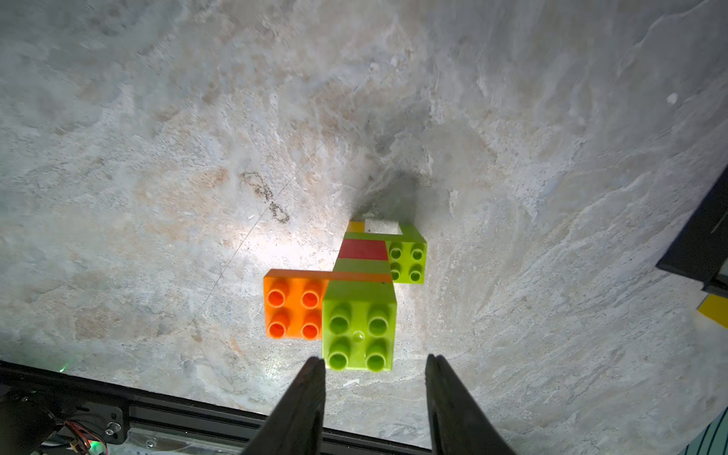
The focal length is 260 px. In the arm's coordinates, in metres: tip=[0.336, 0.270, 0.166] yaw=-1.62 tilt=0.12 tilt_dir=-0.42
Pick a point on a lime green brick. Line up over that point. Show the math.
Lime green brick: at (360, 304)
Going straight down, the gripper lands at: (369, 317)
Offset right in the image ≈ -0.004 m
Offset up in the image ≈ 0.006 m
Image right, in the arm's axes = (cos(yaw), sin(yaw)) = (cos(-1.62), sin(-1.62)) = (-0.049, -0.999)
Image up, in the arm's axes = (-sin(yaw), cos(yaw)) = (0.999, -0.049)
Move = offset right · image right + offset up · image up = -0.004 · (-0.049, -0.999) + 0.006 · (0.999, -0.049) = (0.006, 0.004) m
Goal = tip + move = (0.336, 0.270) + (0.006, 0.004) = (0.342, 0.274) m
Length of the move = √(0.006² + 0.004²) = 0.007 m
Lined up to begin with (within 0.02 m)? 0.007 < 0.02, so yes
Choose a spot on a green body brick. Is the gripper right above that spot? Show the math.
Green body brick: at (405, 245)
Going straight down, the gripper lands at: (369, 317)
Offset right in the image ≈ 0.031 m
Offset up in the image ≈ -0.003 m
Image right, in the arm's axes = (cos(yaw), sin(yaw)) = (cos(-1.62), sin(-1.62)) = (-0.049, -0.999)
Image up, in the arm's axes = (-sin(yaw), cos(yaw)) = (0.999, -0.049)
Move = offset right · image right + offset up · image up = 0.031 · (-0.049, -0.999) + (-0.003) · (0.999, -0.049) = (-0.005, -0.031) m
Goal = tip + move = (0.336, 0.270) + (-0.005, -0.031) = (0.331, 0.239) m
Length of the move = √((-0.005)² + (-0.031)²) = 0.031 m
Lined up (within 0.02 m)? 0.031 ≥ 0.02, so no
